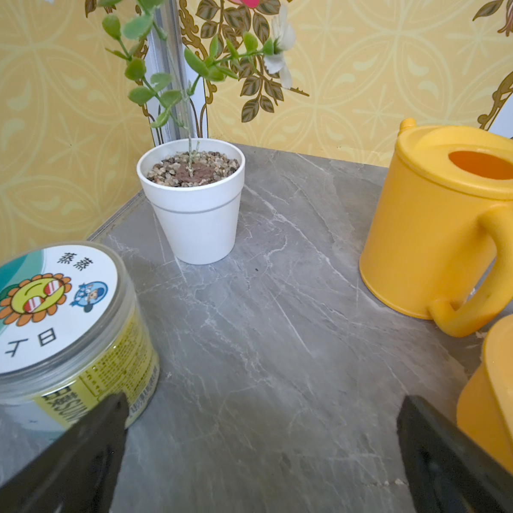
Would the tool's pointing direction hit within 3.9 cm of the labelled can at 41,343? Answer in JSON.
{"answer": false}

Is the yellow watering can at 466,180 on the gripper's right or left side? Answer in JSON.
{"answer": "right"}

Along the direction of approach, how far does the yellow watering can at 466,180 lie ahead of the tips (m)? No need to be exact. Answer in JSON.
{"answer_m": 0.10}

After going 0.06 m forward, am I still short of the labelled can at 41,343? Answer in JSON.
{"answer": false}

